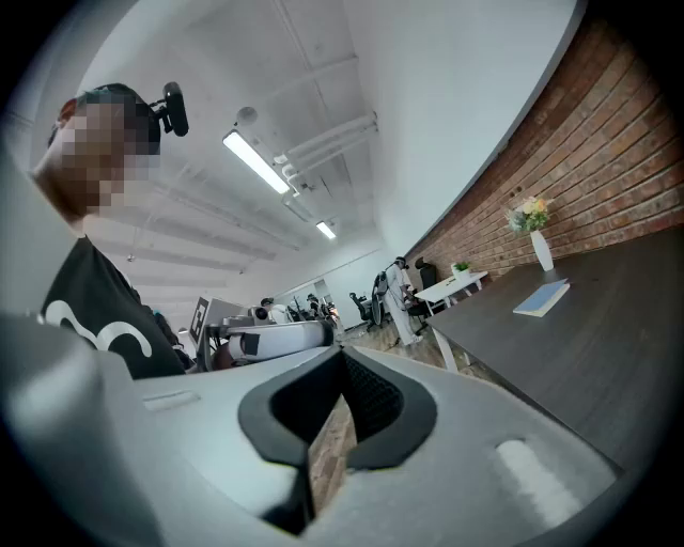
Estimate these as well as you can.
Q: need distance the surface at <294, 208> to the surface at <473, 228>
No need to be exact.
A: That's roughly 252 cm.
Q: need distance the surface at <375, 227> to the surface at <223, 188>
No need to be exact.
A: That's roughly 414 cm.
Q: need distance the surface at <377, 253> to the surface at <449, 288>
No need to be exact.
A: That's roughly 362 cm.
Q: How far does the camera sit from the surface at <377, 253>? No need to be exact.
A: About 493 cm from the camera.
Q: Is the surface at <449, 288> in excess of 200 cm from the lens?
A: No.
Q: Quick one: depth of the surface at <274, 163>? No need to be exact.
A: Looks like 180 cm.
